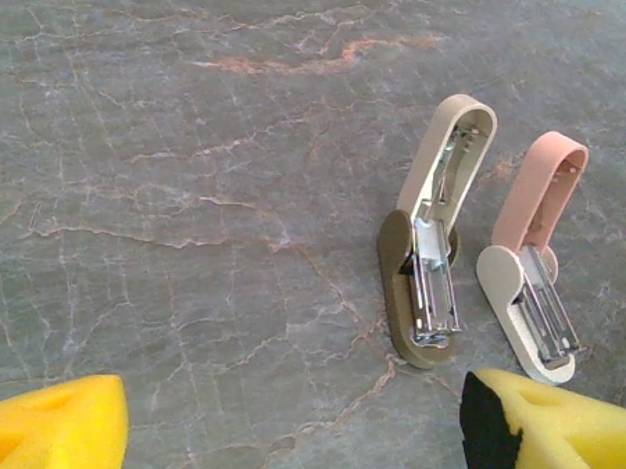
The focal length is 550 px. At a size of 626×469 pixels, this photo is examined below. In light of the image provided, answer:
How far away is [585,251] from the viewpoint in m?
0.316

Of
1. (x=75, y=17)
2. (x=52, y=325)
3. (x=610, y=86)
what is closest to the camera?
(x=52, y=325)

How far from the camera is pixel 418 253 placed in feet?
0.778

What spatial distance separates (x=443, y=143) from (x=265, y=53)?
11.9 cm

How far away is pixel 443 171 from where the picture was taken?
0.232 meters

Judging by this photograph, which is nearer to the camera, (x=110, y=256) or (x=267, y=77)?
(x=110, y=256)

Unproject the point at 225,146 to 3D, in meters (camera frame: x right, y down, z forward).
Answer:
(-0.040, -0.040, 0.247)

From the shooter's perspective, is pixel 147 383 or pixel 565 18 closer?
pixel 147 383

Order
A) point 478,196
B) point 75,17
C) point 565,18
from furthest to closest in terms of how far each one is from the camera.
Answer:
point 565,18 → point 478,196 → point 75,17

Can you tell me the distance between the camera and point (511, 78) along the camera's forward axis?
14.84 inches

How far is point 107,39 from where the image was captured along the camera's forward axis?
24.8 cm

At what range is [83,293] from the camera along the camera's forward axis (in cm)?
19.1

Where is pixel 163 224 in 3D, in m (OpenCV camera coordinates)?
(-0.060, -0.004, 0.216)

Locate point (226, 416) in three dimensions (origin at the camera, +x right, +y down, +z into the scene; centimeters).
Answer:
(-3.0, 6.3, 19.2)

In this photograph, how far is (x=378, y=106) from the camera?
0.304 meters

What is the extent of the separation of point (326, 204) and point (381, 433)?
0.101 meters

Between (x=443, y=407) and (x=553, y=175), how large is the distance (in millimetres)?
108

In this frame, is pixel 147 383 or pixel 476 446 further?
pixel 147 383

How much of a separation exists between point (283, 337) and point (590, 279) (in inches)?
7.37

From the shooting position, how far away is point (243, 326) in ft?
0.688

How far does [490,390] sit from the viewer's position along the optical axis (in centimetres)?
8.3

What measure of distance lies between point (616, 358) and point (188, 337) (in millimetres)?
217

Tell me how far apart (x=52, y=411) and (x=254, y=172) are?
0.585 feet
